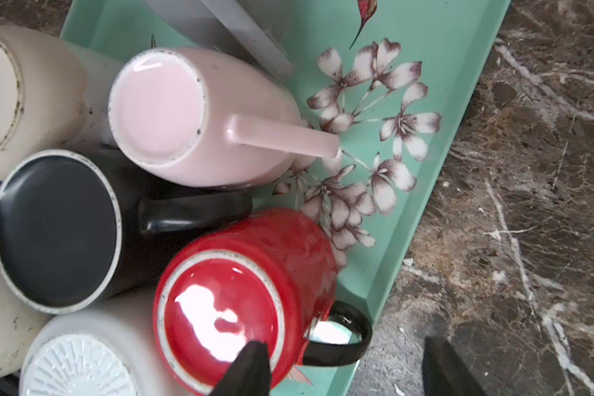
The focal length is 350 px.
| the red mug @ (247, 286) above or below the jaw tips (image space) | above |
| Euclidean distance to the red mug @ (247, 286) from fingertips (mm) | 92 |
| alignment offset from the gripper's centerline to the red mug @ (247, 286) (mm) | left 49 and down 42 |
